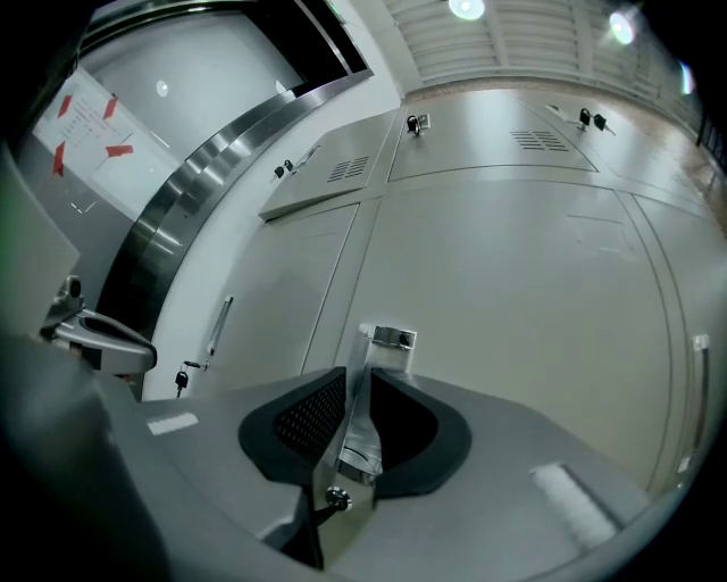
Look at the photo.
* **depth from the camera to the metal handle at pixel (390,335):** 4.3 inches.
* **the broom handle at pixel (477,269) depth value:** Broom handle not visible.
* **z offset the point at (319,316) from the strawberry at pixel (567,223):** No strawberry visible.
